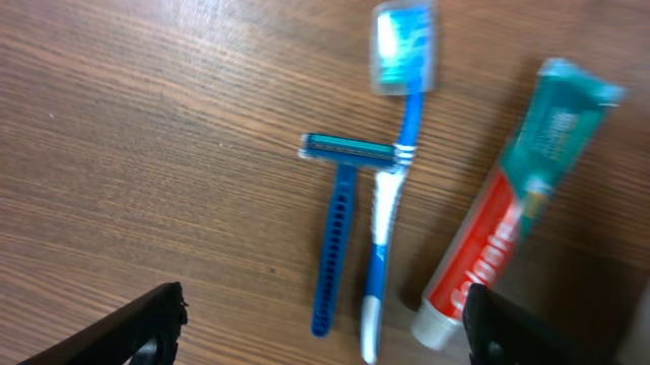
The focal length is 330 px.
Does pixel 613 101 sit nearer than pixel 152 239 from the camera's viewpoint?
Yes

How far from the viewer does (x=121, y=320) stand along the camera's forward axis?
0.069 meters

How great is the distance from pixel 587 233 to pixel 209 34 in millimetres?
209

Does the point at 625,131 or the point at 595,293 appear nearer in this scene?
the point at 625,131

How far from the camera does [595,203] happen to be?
16.0cm

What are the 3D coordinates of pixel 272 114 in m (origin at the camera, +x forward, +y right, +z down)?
(0.160, -0.026, -0.034)

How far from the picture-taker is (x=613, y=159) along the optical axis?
15.3cm

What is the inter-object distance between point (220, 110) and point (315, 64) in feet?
0.168

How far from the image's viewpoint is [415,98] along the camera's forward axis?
0.147 meters

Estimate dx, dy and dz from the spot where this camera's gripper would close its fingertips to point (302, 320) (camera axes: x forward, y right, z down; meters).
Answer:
(0.102, -0.013, 0.049)

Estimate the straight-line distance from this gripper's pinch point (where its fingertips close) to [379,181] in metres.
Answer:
0.075

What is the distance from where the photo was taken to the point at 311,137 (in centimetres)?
15.3

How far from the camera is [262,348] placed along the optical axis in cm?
20.6

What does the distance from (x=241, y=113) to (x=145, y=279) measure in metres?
0.120

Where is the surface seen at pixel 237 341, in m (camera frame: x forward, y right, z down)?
(0.206, -0.056, 0.099)

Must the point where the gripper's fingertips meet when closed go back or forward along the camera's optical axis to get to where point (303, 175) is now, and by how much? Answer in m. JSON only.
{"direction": "forward", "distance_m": 0.073}

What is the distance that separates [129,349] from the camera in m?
0.071

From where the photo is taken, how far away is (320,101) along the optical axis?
6.15 inches

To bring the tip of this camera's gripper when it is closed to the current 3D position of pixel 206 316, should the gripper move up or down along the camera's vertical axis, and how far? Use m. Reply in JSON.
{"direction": "down", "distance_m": 0.049}

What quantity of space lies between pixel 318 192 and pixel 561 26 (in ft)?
0.425

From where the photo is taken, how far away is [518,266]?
174 millimetres

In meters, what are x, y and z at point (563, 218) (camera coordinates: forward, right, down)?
(0.164, 0.119, 0.018)

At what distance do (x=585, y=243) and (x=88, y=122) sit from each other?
10.37 inches

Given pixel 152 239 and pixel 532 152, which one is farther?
pixel 152 239

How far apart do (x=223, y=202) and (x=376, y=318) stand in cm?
10.5
